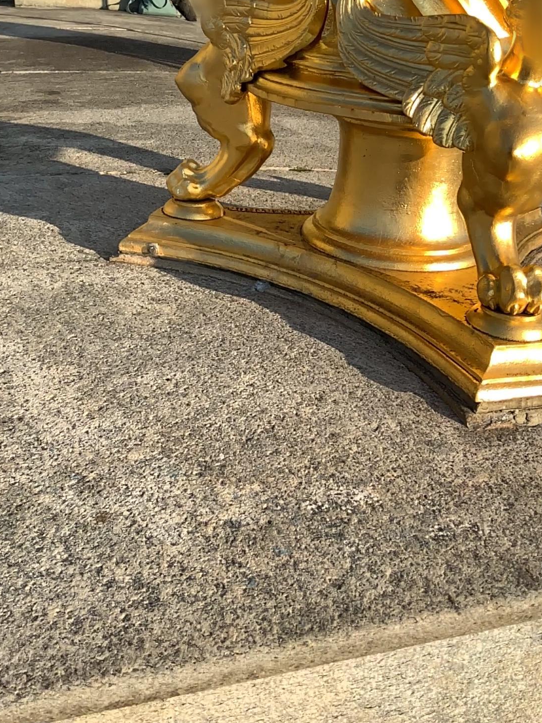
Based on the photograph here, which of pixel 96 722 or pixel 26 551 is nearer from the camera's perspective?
pixel 26 551

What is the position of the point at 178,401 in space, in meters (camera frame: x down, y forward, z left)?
(0.05, 0.95, 0.11)

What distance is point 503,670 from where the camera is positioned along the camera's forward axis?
96 cm

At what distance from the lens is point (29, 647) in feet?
2.04

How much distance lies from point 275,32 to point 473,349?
53 cm

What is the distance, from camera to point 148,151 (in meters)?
2.04

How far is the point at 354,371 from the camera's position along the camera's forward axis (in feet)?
3.39

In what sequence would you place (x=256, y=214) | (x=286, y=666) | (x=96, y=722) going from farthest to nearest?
1. (x=256, y=214)
2. (x=96, y=722)
3. (x=286, y=666)

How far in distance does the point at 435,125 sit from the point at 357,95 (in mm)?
110

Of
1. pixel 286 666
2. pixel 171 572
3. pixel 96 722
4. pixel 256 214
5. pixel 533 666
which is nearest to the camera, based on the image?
pixel 286 666

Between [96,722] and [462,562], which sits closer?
[462,562]

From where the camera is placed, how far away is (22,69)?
300 centimetres

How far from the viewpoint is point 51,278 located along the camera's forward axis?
1269mm

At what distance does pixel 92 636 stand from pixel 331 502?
268 mm

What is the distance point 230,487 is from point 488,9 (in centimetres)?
65

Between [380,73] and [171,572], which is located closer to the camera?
[171,572]

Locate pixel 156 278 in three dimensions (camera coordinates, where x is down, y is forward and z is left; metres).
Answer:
(-0.13, 1.29, 0.19)

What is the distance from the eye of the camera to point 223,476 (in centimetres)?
82

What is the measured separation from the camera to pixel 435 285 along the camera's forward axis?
110cm

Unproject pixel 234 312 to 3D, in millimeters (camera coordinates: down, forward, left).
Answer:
(-74, 1181, 54)

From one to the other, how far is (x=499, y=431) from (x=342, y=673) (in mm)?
326

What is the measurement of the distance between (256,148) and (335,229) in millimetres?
205

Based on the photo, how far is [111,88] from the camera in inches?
109
